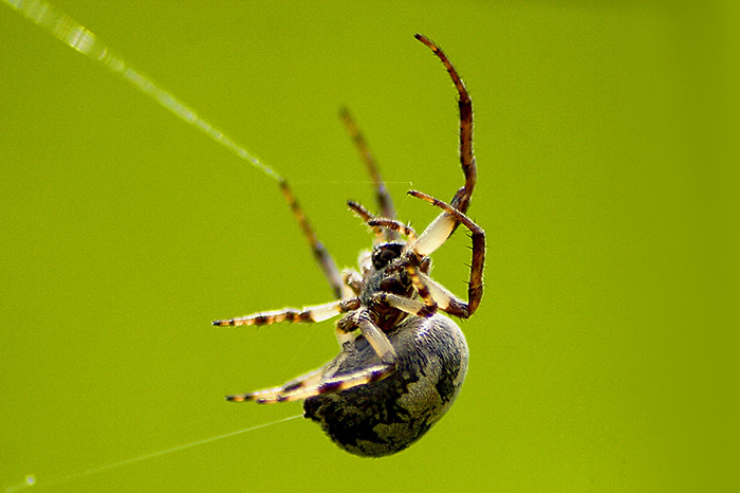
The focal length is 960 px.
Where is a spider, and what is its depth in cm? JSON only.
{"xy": [387, 316], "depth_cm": 6.1}
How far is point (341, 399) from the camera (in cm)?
5.6
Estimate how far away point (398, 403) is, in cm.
5.5
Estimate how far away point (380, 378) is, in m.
0.055
